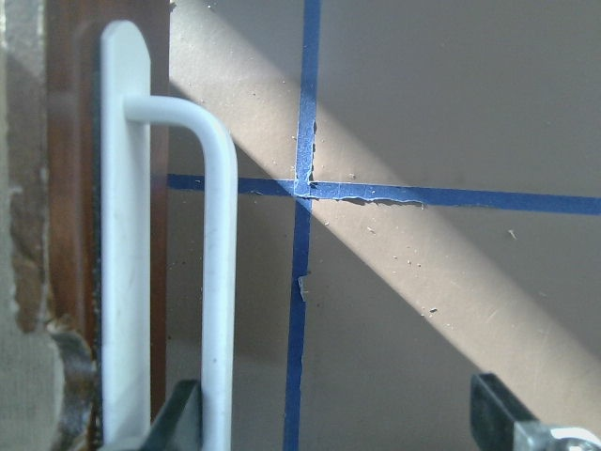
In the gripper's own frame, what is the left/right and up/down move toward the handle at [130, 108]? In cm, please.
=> 6.1 cm left, then 9.5 cm up
